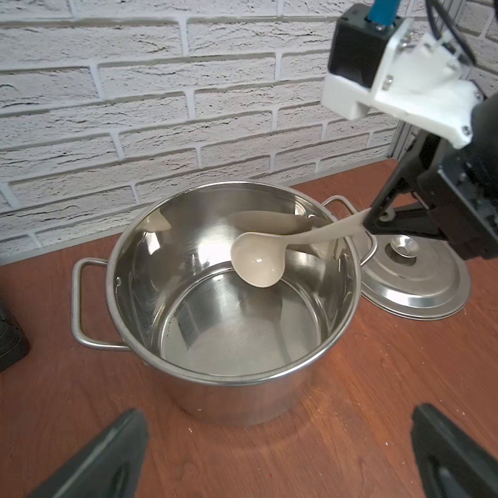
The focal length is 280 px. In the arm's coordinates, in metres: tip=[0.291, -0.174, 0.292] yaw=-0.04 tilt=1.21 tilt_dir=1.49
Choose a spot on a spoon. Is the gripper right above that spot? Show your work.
Spoon: at (257, 263)
Spot straight below the gripper: (253, 493)
Gap right in the picture ≈ -0.011 m
Gap up in the picture ≈ 0.252 m
Picture right, in the arm's axes = (cos(yaw), sin(yaw)) = (cos(-0.04), sin(-0.04)) = (0.999, -0.040)
Picture up, in the arm's axes = (-sin(yaw), cos(yaw)) = (0.040, 0.999)
Move = gap right * picture right + gap up * picture up = -0.011 * (0.999, -0.040) + 0.252 * (0.040, 0.999) = (-0.001, 0.252) m
New position = tip + move = (0.291, -0.174) + (-0.001, 0.252) = (0.290, 0.078) m
Length of the move = sqrt((-0.001)^2 + 0.252^2) = 0.252 m
Lined up (within 0.02 m)? 0.252 >= 0.02, so no
